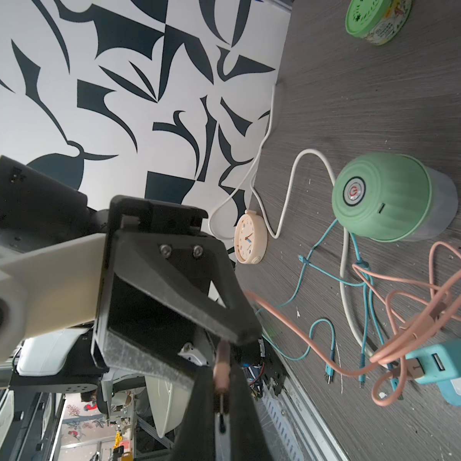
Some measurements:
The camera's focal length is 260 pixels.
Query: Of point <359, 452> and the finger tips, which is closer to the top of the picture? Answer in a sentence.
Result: The finger tips are closer to the top edge than point <359, 452>.
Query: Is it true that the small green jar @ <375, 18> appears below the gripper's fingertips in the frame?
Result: No.
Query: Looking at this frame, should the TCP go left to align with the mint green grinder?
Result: No
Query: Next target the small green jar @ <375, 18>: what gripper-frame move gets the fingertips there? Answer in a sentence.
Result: The arm brings its fingertips to the small green jar @ <375, 18> by translating the gripper 7.1 in right, 6.8 in up and 14.1 in forward.
